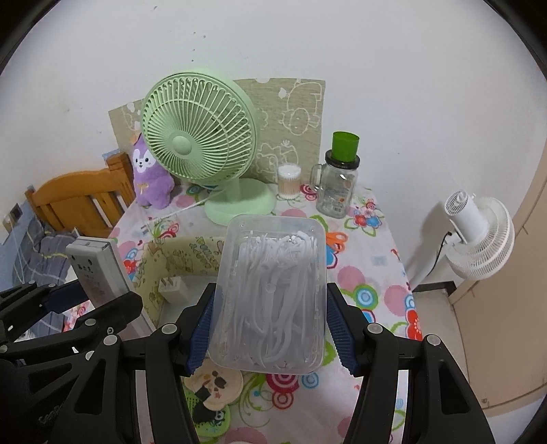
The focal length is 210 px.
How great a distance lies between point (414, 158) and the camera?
476 millimetres

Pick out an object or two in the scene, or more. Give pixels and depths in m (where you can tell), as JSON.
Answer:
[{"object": "yellow bin", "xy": [178, 263], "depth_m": 0.329}, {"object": "clear box", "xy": [269, 293]}]

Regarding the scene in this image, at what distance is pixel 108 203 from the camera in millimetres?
604

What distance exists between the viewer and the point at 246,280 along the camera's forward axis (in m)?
0.11

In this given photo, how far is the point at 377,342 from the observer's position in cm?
6.4

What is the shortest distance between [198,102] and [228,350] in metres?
0.28

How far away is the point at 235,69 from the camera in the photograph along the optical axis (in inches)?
14.11

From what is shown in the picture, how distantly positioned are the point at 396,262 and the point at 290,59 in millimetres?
485

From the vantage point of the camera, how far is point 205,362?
250mm

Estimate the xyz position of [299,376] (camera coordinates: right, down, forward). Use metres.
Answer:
(0.038, 0.200, 0.243)

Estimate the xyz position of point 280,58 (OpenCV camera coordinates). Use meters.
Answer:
(0.018, -0.379, 0.336)

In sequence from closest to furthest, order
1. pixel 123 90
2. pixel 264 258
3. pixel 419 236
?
1. pixel 264 258
2. pixel 123 90
3. pixel 419 236

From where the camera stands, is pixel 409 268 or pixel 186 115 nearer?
pixel 186 115

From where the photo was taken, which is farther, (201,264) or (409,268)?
(409,268)

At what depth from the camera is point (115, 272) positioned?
0.10 metres

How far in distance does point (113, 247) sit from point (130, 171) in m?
0.59

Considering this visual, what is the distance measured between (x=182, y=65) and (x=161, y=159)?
0.26m

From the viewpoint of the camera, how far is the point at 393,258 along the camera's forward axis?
379 millimetres
